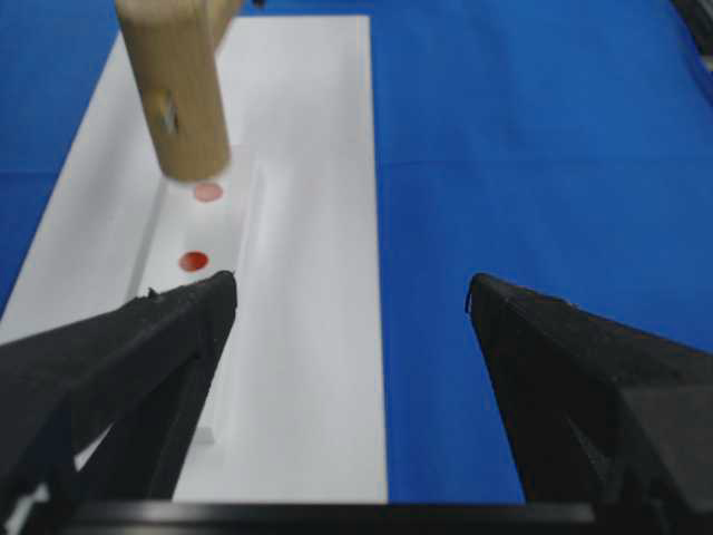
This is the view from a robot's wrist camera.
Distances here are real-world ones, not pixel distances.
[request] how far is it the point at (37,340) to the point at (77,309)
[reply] 339mm
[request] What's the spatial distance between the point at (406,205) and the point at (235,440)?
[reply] 206mm
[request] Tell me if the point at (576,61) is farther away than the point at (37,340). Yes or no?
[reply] yes
